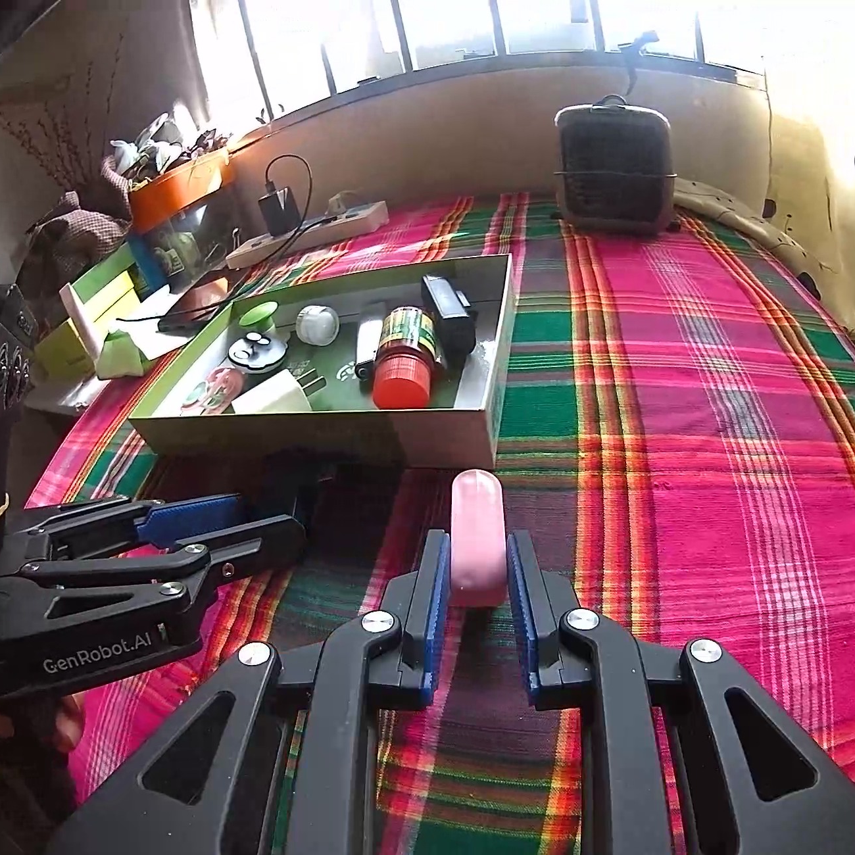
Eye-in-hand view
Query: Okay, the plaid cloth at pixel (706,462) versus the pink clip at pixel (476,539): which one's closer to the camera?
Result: the pink clip
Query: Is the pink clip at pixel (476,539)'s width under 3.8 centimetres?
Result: yes
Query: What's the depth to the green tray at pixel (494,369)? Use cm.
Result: 16.9 centimetres
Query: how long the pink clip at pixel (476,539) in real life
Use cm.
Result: 4.3 centimetres
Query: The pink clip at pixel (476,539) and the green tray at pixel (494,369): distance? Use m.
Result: 0.082 metres
